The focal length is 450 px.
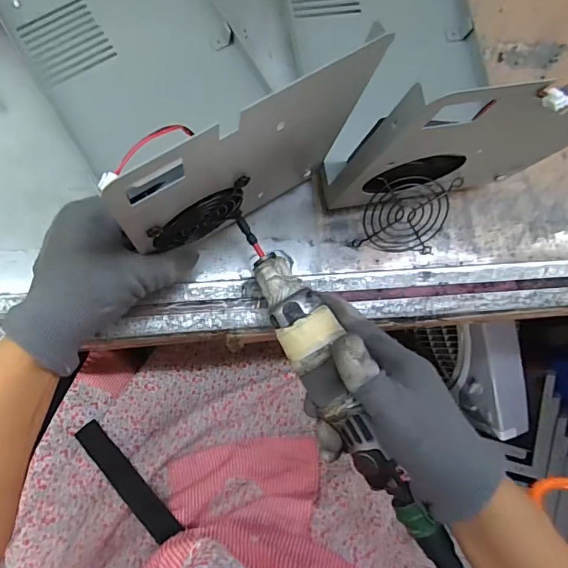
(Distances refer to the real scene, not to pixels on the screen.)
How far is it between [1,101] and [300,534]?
1.405 feet

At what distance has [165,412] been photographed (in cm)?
46.8

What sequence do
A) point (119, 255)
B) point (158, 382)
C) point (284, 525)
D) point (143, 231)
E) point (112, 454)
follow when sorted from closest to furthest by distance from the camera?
1. point (143, 231)
2. point (119, 255)
3. point (284, 525)
4. point (112, 454)
5. point (158, 382)

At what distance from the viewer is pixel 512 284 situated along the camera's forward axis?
393 millimetres

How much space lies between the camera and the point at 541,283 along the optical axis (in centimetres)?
39.8

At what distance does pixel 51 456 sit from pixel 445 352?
59.0 cm

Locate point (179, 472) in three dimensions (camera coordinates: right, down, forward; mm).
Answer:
(-99, 180, 408)

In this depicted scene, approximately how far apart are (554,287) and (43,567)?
1.648 ft

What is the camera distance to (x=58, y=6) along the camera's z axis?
13.88 inches

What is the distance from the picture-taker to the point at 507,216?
405 millimetres

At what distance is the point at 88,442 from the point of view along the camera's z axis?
415mm

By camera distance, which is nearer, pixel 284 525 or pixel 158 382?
pixel 284 525

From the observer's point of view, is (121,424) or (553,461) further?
(553,461)

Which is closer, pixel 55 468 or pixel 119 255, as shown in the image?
pixel 119 255

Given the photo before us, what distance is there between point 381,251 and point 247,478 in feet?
0.77

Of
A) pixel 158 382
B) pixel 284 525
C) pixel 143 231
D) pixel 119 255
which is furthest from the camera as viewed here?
pixel 158 382

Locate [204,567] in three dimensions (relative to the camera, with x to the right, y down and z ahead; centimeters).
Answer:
(-3.7, 13.2, 19.9)

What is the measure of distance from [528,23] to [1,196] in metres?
0.48

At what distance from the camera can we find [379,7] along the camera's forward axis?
0.40 metres

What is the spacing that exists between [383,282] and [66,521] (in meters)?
0.35

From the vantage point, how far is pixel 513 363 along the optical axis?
2.186ft

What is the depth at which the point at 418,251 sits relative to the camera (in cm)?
38.8

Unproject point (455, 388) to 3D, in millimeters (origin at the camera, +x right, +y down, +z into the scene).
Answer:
(271, 169, 745)
